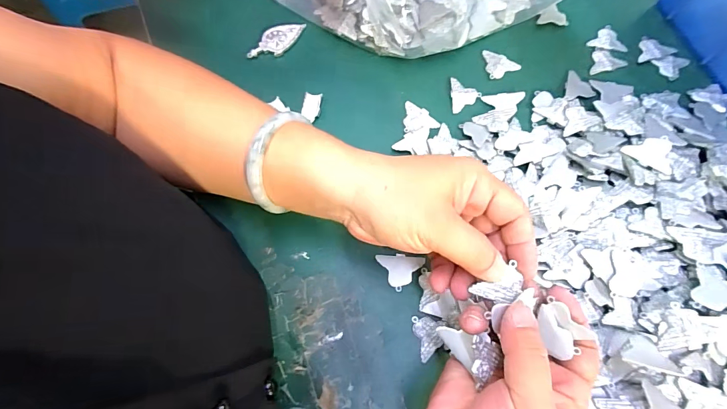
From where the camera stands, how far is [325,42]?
0.362 meters

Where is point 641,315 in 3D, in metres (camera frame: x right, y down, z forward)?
(0.186, 0.074, 0.255)

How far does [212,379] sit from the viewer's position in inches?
6.80

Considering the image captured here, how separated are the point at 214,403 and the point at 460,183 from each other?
6.41 inches

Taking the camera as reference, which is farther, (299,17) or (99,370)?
(299,17)

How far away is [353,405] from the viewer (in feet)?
0.859

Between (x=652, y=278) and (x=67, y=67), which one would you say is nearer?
(x=67, y=67)

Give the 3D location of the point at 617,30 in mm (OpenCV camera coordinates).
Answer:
(243, -166, 364)

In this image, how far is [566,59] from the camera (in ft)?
1.173

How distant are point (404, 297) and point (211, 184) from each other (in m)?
0.163

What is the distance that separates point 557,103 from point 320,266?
246 mm

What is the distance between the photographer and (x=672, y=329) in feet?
0.789

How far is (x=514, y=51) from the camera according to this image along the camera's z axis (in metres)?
0.362

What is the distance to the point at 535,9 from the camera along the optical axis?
362 mm

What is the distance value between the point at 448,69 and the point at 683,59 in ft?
0.713

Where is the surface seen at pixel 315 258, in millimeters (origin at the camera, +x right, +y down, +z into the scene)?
(-37, 42, 296)

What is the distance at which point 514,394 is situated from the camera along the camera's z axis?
18.4cm

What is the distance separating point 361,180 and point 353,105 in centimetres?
15.5

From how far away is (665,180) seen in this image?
0.291 metres

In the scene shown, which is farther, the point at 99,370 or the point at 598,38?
the point at 598,38

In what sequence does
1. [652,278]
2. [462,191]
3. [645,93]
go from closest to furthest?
[462,191]
[652,278]
[645,93]

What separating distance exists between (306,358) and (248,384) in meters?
0.084

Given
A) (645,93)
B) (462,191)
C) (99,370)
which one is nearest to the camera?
(99,370)
